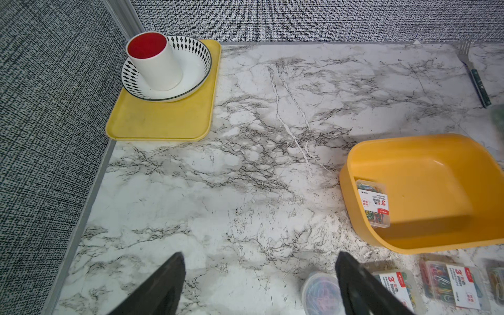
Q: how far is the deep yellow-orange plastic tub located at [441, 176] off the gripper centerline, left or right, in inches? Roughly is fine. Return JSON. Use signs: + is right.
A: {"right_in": 14}
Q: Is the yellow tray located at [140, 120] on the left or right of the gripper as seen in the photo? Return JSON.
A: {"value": "left"}
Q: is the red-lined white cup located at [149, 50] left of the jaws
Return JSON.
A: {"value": true}
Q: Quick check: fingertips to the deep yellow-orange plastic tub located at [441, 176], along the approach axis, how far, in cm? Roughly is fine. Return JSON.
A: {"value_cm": 22}
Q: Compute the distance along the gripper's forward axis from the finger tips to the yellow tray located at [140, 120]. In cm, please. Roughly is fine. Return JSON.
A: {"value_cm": 31}
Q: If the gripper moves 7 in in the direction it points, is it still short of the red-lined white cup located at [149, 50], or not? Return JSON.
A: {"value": true}
